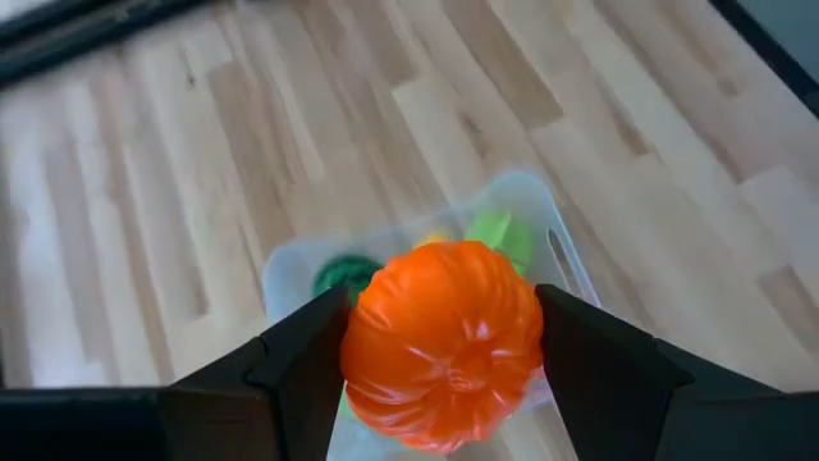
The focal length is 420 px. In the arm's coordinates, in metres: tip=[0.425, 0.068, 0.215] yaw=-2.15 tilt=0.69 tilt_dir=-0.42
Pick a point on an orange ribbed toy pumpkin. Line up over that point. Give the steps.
Orange ribbed toy pumpkin: pixel (440, 345)
Going straight down, the gripper lands at: (450, 305)
Error right in the image ≈ -0.002 m
Error up in the image ≈ -0.011 m
Image right, in the arm's axes = (cos(yaw), sin(yaw)) = (cos(-2.15), sin(-2.15)) = (-0.547, -0.837)
Image up, in the arm's axes = (-sin(yaw), cos(yaw)) = (0.837, -0.547)
Move = error right * image right + error up * image up = -0.002 * (-0.547, -0.837) + (-0.011) * (0.837, -0.547) = (-0.008, 0.008) m
Goal = tip + move = (0.425, 0.068) + (-0.008, 0.008) = (0.417, 0.076) m
Length of the move = sqrt((-0.008)^2 + 0.008^2) = 0.011 m
Lined up before moving (within 0.02 m)? 0.011 < 0.02, so yes
